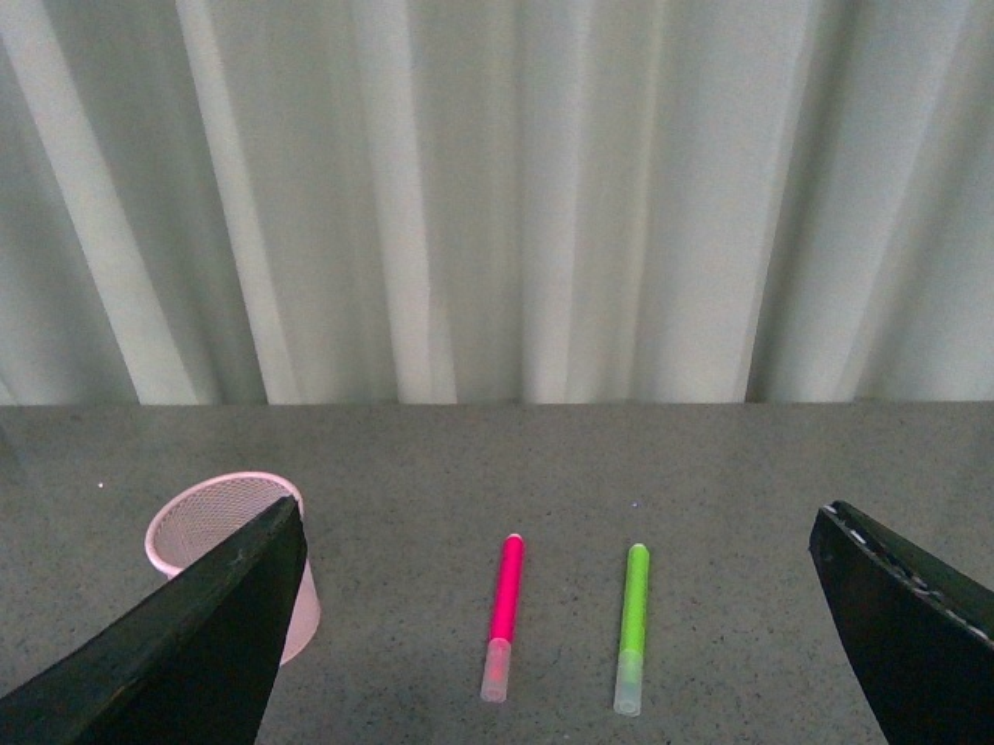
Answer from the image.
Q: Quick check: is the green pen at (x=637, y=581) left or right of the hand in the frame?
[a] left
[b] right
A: b
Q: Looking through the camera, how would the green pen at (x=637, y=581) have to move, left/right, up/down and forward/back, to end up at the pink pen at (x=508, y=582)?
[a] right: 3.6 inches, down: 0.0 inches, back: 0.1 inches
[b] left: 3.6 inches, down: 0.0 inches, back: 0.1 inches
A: b
